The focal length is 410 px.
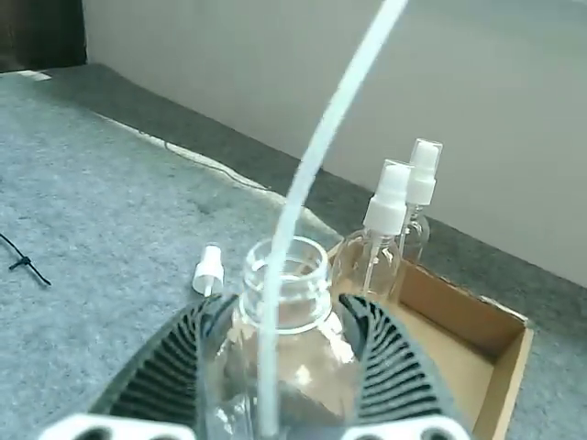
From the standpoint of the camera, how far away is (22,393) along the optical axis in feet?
0.770

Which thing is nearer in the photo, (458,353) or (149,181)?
(458,353)

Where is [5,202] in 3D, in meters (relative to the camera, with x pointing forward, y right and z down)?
(0.369, -0.266, -0.017)

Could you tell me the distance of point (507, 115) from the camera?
398 millimetres

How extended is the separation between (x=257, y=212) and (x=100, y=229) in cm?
14.5

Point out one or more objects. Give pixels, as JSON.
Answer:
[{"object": "dip tube", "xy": [306, 170]}, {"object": "uncapped bottle", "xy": [285, 274]}]

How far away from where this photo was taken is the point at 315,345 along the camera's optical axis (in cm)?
10.4

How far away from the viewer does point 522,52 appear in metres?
0.372

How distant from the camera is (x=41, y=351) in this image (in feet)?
0.848

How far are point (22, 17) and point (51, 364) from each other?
0.567 metres

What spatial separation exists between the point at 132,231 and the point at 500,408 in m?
0.311

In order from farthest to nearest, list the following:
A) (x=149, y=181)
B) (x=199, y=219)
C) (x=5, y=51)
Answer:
(x=5, y=51) > (x=149, y=181) > (x=199, y=219)

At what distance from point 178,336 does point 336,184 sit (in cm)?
42.2

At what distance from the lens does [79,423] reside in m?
0.068

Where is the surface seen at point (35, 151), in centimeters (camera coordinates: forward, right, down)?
(44.4, -28.7, -7.4)

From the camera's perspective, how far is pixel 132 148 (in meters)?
0.488

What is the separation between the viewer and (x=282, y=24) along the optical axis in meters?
0.484

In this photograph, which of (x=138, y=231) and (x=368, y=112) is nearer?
(x=138, y=231)
